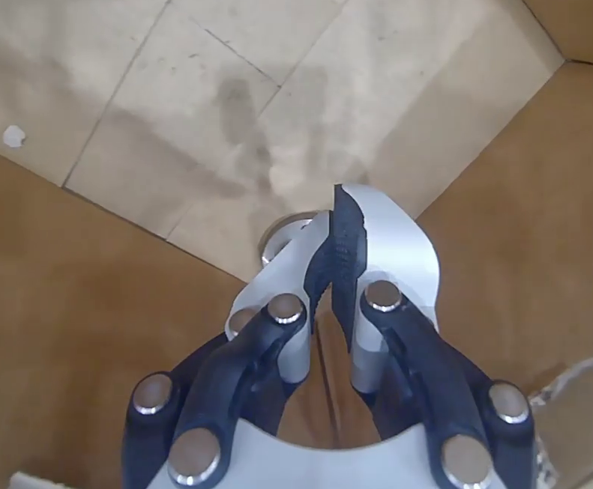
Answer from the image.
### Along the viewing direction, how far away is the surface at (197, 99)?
Approximately 17.4 centimetres

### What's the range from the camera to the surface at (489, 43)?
Approximately 16.9 centimetres

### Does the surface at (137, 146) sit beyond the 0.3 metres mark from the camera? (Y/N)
N

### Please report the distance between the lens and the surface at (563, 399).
Approximately 11.3 centimetres

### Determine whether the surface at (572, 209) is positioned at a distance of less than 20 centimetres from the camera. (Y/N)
Y

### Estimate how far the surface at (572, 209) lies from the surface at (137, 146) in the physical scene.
Approximately 20.4 centimetres

